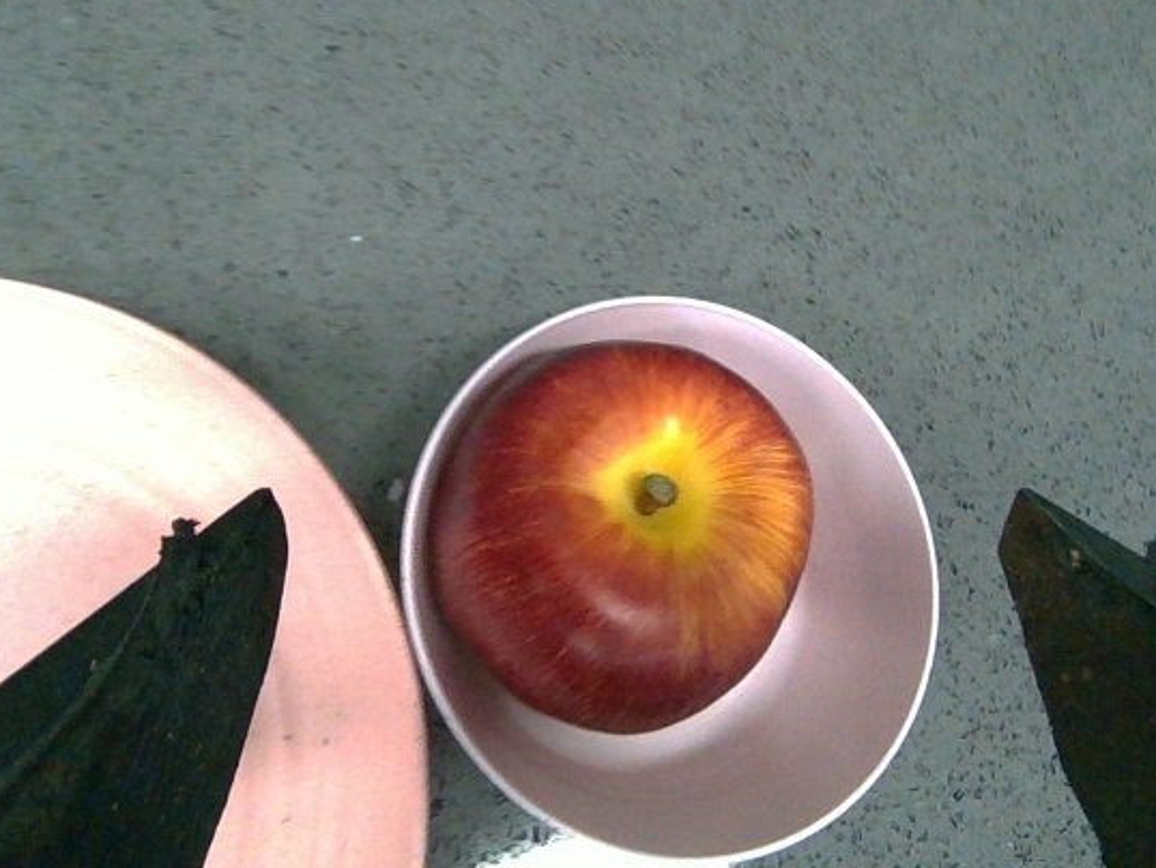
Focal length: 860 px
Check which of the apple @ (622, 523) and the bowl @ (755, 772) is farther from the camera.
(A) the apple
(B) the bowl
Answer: (B)
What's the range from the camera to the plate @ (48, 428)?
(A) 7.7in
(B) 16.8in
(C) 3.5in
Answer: (A)
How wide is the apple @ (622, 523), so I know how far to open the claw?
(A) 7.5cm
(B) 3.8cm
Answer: (A)
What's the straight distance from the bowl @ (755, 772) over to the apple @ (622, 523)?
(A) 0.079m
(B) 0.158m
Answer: (A)
